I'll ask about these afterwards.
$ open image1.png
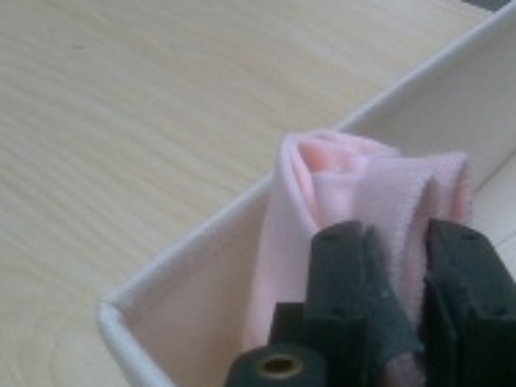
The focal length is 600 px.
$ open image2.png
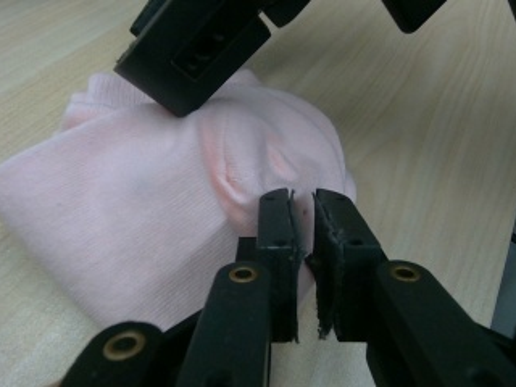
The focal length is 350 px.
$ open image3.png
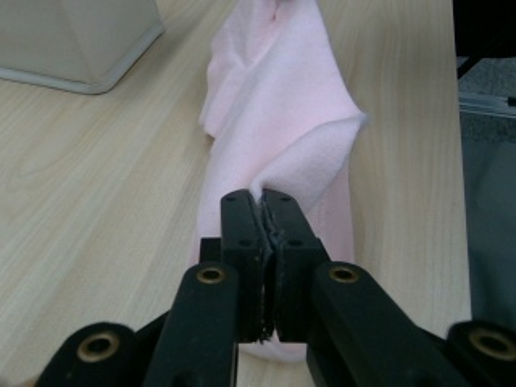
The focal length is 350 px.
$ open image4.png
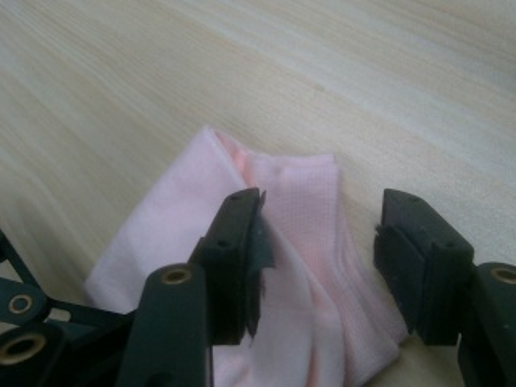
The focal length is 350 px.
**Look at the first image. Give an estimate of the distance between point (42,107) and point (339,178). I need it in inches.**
approximately 11.3 in

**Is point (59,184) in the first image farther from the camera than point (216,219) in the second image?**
yes

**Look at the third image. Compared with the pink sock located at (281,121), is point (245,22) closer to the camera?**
no

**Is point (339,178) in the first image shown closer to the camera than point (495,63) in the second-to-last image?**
yes

